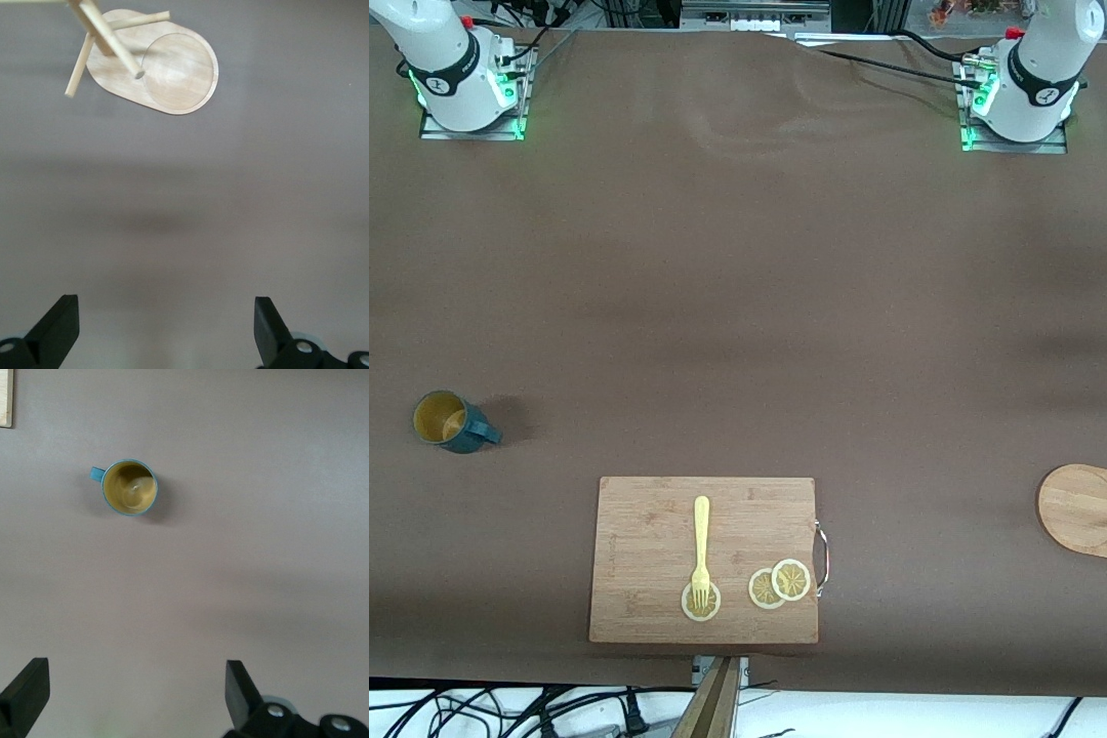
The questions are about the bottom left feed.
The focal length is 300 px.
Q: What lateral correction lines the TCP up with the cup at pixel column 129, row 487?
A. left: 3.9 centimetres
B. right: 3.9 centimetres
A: A.
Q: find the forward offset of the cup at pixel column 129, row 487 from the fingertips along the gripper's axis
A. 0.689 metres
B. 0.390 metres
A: B.
